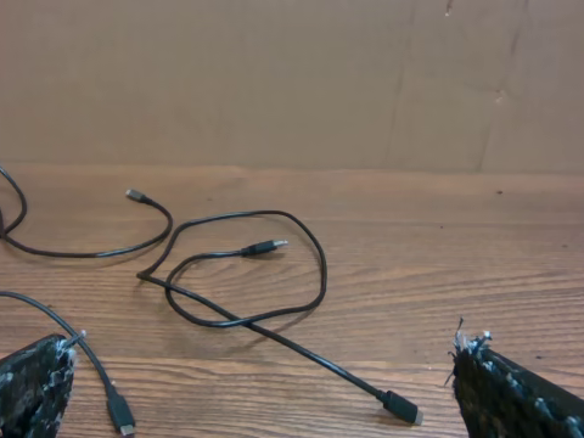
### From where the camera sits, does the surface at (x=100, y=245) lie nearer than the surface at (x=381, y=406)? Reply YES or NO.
NO

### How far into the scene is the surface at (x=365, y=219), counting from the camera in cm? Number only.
49.1

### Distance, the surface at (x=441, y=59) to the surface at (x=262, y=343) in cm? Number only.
46.3

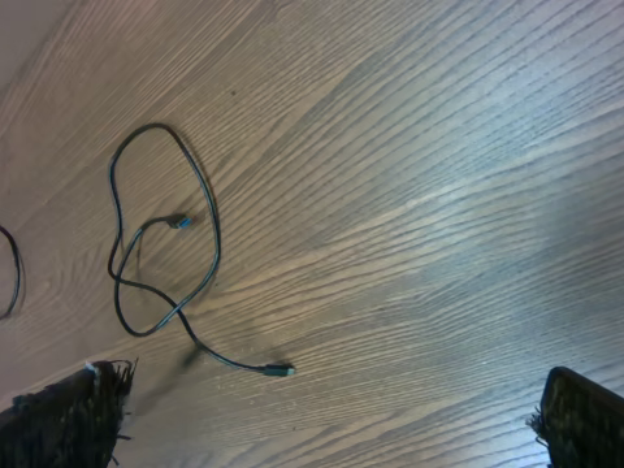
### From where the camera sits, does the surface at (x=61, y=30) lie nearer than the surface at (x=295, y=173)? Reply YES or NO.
NO

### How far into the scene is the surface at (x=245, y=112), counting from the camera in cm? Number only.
40.5

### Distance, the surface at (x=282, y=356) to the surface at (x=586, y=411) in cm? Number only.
37.1

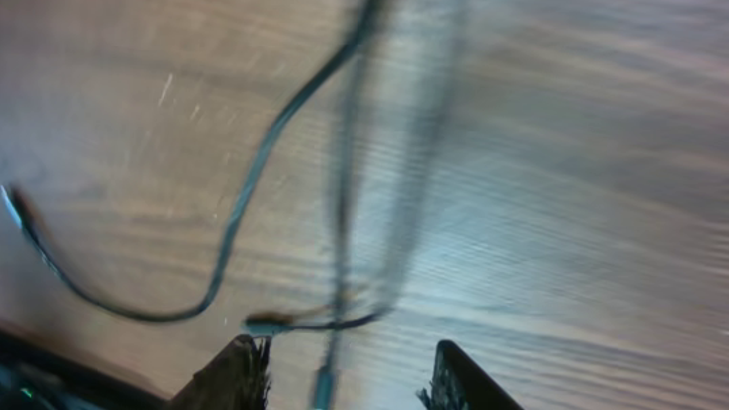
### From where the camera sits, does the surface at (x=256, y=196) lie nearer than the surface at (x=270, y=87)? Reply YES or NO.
NO

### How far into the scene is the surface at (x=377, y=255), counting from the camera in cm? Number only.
23.3

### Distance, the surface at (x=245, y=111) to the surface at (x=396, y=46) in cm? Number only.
8.2

